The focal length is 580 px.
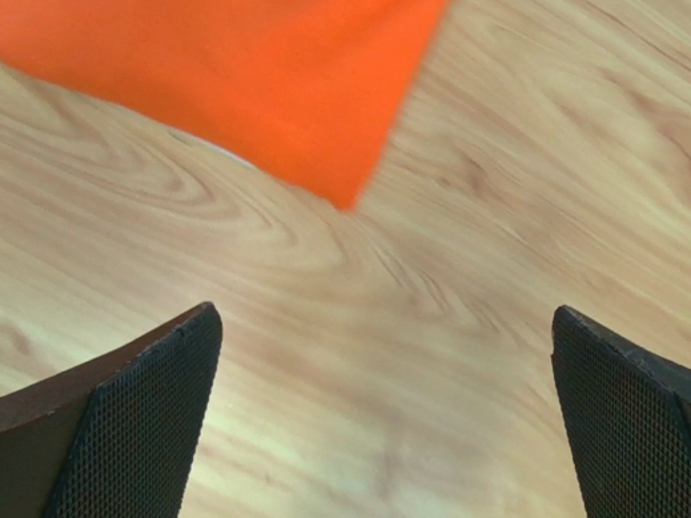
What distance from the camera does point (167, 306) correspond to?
321 mm

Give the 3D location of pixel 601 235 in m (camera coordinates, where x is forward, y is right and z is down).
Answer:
(0.350, 0.161, -0.015)

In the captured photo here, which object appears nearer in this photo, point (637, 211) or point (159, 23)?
point (159, 23)

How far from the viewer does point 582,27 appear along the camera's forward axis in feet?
1.181

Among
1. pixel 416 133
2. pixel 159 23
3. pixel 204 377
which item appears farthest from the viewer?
pixel 416 133

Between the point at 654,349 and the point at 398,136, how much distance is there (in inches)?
8.22

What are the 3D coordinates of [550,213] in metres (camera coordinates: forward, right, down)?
(0.348, 0.128, -0.028)

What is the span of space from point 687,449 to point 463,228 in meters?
0.268

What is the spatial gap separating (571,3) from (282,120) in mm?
207

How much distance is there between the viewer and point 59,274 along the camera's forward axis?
31.7cm

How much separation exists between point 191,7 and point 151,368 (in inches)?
10.40

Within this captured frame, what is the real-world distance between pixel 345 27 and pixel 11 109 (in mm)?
188

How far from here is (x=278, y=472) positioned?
0.320 metres

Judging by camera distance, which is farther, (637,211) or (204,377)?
(637,211)

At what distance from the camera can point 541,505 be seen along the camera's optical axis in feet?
1.093

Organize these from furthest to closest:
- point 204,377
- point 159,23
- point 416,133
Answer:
point 416,133 → point 159,23 → point 204,377

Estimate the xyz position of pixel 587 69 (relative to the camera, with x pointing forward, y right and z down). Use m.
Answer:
(0.358, 0.157, -0.123)

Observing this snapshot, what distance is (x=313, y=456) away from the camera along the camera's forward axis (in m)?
0.323

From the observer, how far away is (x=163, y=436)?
115 mm

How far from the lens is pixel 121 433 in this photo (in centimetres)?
9.8

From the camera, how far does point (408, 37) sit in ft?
1.097

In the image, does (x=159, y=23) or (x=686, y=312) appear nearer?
(x=159, y=23)

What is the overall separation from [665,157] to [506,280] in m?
0.138
